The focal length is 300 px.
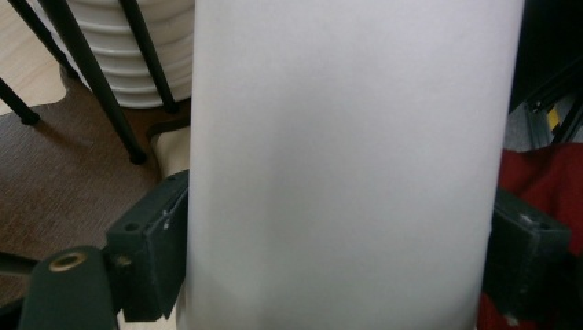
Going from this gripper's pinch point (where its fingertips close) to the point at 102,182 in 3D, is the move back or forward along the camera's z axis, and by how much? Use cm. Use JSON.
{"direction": "forward", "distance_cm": 4.3}

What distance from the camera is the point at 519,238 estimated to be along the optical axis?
6.2cm

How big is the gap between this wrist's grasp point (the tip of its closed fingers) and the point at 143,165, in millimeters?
106

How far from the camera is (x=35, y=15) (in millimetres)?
149

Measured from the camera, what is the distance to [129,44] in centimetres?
14.1

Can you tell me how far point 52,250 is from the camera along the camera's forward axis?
0.138 m

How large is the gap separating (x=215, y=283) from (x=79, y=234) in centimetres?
11.9

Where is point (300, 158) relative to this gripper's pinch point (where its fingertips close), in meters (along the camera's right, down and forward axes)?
(-0.008, -0.009, -0.061)

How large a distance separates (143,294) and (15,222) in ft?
0.408

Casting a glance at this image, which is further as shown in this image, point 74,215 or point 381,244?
point 74,215

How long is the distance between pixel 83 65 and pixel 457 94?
11.8 cm

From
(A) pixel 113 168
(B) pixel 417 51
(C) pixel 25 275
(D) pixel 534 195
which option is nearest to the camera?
(B) pixel 417 51

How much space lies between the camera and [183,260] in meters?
0.077

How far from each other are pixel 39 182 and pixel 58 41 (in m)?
0.073

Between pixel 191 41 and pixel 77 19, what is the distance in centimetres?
5.0

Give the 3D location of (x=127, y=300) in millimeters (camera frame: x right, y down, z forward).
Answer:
(-37, 30, 66)

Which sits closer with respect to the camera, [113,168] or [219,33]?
[219,33]

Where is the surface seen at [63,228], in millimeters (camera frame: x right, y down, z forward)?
(-110, 31, 143)

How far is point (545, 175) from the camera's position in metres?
0.253

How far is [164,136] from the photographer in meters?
0.188

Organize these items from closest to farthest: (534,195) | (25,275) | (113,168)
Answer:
(25,275) < (113,168) < (534,195)

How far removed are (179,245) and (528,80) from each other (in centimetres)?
44.6

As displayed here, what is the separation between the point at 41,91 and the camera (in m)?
0.187

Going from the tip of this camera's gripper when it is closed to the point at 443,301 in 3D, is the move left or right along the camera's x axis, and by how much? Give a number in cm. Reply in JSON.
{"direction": "right", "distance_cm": 2.1}

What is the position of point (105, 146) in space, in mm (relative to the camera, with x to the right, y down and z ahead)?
(-105, -11, 166)

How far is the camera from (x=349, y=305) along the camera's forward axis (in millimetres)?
56

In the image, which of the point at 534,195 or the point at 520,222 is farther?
the point at 534,195
